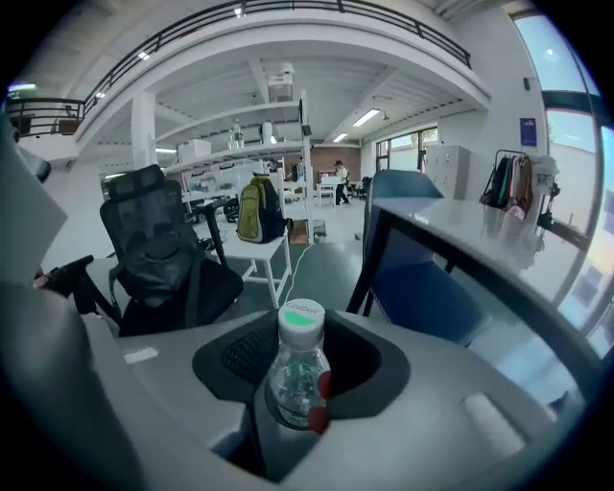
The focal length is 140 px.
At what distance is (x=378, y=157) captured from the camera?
481.9 cm

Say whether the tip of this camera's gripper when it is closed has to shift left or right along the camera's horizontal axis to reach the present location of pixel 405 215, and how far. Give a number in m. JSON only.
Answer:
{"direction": "right", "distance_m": 0.177}

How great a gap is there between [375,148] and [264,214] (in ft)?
19.53

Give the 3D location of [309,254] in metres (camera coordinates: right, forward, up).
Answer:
(0.052, 1.522, -0.142)

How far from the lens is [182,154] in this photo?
118.7cm

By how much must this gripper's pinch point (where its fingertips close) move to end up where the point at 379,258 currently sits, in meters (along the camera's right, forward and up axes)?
(0.217, 0.273, 0.004)

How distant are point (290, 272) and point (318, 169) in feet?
17.41

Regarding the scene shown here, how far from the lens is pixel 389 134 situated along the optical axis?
12.344 ft

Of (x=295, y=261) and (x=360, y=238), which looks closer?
(x=295, y=261)

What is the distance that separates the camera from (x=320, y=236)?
6.334 feet

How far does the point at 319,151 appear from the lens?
5175 mm

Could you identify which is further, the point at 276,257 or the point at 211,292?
the point at 276,257

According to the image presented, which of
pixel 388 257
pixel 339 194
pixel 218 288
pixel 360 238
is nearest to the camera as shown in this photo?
pixel 218 288

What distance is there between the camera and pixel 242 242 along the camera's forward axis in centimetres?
88.9

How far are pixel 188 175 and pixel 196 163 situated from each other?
176 millimetres

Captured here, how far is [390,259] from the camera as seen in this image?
0.53 m

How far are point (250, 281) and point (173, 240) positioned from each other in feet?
2.54

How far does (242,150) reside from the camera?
1.24 m

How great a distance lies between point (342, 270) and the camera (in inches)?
48.93

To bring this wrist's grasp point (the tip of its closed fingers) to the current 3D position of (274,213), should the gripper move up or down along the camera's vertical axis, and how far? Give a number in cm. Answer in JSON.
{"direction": "up", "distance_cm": 20.9}

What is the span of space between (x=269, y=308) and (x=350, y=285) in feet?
2.05

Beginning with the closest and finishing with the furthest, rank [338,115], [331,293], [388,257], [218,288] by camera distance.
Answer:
[218,288]
[388,257]
[331,293]
[338,115]

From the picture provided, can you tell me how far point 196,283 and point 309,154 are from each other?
4.547 feet

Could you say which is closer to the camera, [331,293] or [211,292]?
[211,292]

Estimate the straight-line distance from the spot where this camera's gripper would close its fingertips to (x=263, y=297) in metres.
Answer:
1.02

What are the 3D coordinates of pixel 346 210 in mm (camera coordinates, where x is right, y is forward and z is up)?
(1248, 4144, 905)

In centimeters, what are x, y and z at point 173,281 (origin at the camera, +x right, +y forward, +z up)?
(-48.2, 41.8, -14.9)
